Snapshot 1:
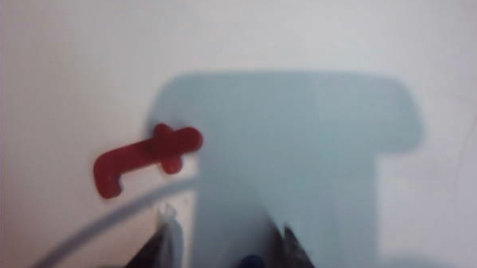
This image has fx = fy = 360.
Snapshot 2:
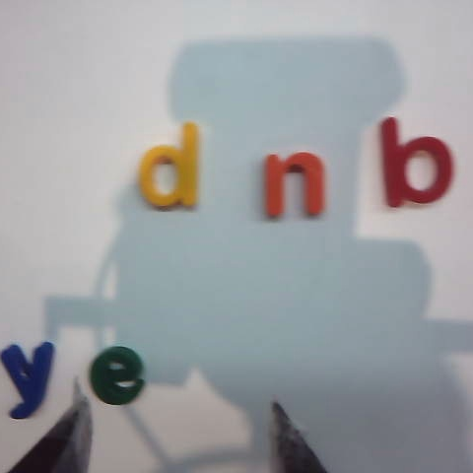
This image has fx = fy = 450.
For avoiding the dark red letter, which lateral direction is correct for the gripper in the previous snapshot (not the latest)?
right
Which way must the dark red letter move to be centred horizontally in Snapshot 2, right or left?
left
